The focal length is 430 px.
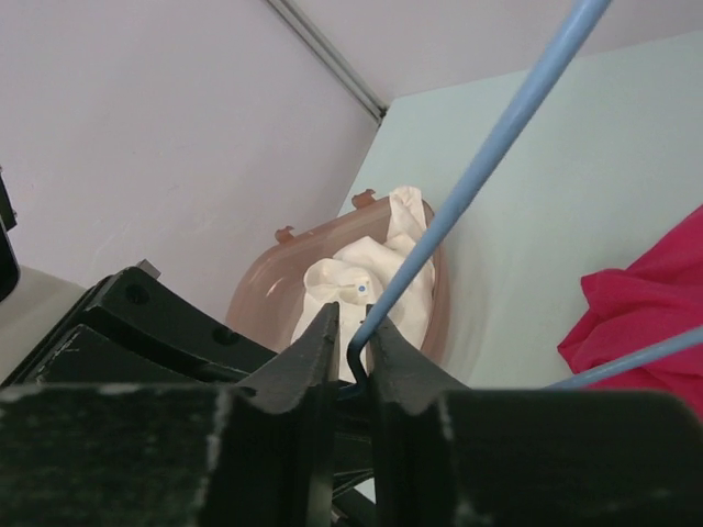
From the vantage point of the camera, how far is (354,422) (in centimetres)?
13.8

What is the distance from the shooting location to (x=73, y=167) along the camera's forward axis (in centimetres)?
62.3

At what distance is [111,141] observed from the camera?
65.1 centimetres

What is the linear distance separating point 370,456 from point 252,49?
2.666 ft

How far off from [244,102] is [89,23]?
0.25 m

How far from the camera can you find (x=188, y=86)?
717 millimetres

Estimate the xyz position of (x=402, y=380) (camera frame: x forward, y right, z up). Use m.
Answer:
(0.084, 0.009, -0.022)

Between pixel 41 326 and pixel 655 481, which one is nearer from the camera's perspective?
pixel 655 481

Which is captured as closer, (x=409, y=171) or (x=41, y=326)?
(x=41, y=326)

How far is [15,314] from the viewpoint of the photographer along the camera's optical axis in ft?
0.45

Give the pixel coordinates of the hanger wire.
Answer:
(472, 177)

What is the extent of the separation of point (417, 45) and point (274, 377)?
0.81 metres

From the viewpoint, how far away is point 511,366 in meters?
0.50

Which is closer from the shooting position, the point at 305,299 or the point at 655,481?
the point at 655,481

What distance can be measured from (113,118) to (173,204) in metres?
0.16

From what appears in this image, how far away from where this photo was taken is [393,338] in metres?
0.11

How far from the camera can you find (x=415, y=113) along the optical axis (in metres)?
0.86

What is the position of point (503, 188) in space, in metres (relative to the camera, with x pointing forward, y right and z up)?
(0.630, 0.216, 0.115)
